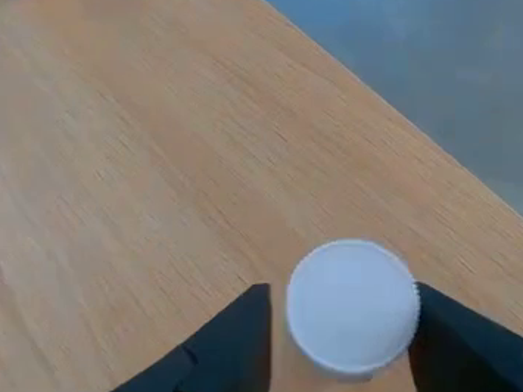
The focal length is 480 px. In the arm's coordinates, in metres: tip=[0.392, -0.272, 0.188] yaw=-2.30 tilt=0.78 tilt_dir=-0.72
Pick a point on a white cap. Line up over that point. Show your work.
White cap: at (354, 305)
Where the gripper would land: (346, 302)
Gap right in the picture: about -0.001 m
Gap up in the picture: about -0.005 m
Picture right, in the arm's axes = (cos(yaw), sin(yaw)) = (cos(-2.30), sin(-2.30)) = (-0.666, -0.746)
Picture up, in the arm's axes = (-sin(yaw), cos(yaw)) = (0.746, -0.666)
Move = gap right * picture right + gap up * picture up = -0.001 * (-0.666, -0.746) + (-0.005) * (0.746, -0.666) = (-0.003, 0.004) m
New position = tip + move = (0.392, -0.272) + (-0.003, 0.004) = (0.389, -0.268) m
Length of the move = sqrt((-0.003)^2 + 0.004^2) = 0.005 m
Already lined up (within 0.02 m)? 0.005 < 0.02, so yes
